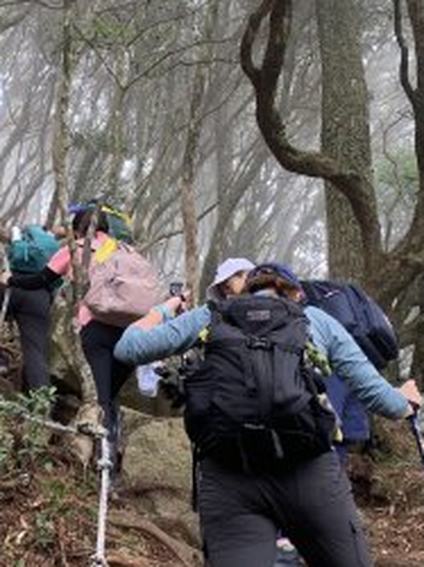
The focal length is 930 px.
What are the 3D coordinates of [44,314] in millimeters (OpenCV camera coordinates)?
(-1368, 249, 7467)

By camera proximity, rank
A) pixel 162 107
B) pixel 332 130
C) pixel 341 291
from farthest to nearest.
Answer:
pixel 162 107
pixel 332 130
pixel 341 291

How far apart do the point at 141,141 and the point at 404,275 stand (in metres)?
12.9

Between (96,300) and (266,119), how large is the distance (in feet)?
6.94

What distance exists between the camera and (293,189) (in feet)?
96.5

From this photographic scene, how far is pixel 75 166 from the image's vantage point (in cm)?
2188

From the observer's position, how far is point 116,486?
7337mm

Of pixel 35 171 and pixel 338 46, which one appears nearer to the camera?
pixel 338 46

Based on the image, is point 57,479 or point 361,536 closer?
point 361,536

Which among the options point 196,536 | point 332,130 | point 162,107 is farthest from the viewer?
point 162,107

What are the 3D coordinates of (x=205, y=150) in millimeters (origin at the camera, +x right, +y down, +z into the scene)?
(-175, -2999, 21123)

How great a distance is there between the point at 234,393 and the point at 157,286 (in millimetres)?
3646

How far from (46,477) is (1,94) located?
2151 centimetres

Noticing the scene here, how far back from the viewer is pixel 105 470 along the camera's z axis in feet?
16.1

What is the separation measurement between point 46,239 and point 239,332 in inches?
162

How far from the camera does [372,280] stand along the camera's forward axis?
8322 millimetres

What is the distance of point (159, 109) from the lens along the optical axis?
796 inches

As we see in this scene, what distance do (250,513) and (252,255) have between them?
20141mm

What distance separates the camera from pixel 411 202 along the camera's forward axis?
20032mm

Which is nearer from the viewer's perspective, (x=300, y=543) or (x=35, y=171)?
(x=300, y=543)

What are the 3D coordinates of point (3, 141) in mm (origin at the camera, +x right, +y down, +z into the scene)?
(-7031, -4771, 30854)

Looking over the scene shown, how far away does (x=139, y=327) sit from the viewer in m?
4.17

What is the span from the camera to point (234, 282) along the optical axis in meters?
4.16
